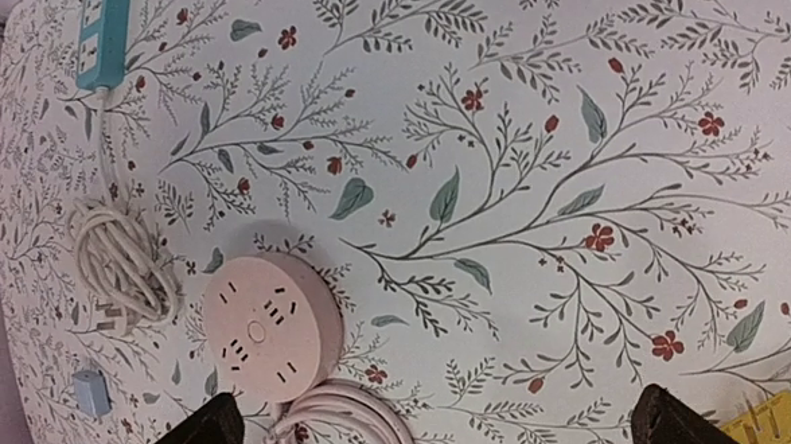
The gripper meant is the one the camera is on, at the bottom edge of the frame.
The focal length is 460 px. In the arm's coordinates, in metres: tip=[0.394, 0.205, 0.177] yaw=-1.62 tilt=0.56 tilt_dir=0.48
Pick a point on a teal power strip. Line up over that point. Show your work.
Teal power strip: pixel (100, 53)
Going straight down, the gripper lands at: (525, 289)
Gap right in the picture ≈ -0.360 m
Gap up in the picture ≈ 0.191 m
Picture right, in the arm's axes = (cos(yaw), sin(yaw)) = (cos(-1.62), sin(-1.62)) = (-0.049, -0.999)
Picture up, in the arm's axes = (-sin(yaw), cos(yaw)) = (0.999, -0.049)
Move = gap right * picture right + gap up * picture up = -0.360 * (-0.049, -0.999) + 0.191 * (0.999, -0.049) = (0.208, 0.350) m
Goal = tip + move = (0.394, 0.205) + (0.208, 0.350) = (0.602, 0.555) m
Distance to move = sqrt(0.208^2 + 0.350^2) = 0.407 m
Lined up already (within 0.02 m)? 0.407 >= 0.02, so no
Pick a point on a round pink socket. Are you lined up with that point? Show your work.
Round pink socket: pixel (273, 326)
Going straight down, the gripper lands at: (525, 289)
Gap right in the picture ≈ -0.151 m
Gap up in the picture ≈ -0.026 m
Picture right, in the arm's axes = (cos(yaw), sin(yaw)) = (cos(-1.62), sin(-1.62)) = (-0.049, -0.999)
Picture up, in the arm's axes = (-sin(yaw), cos(yaw)) = (0.999, -0.049)
Move = gap right * picture right + gap up * picture up = -0.151 * (-0.049, -0.999) + (-0.026) * (0.999, -0.049) = (-0.019, 0.152) m
Goal = tip + move = (0.394, 0.205) + (-0.019, 0.152) = (0.375, 0.357) m
Distance to move = sqrt((-0.019)^2 + 0.152^2) = 0.153 m
Lined up (within 0.02 m)? 0.153 >= 0.02, so no
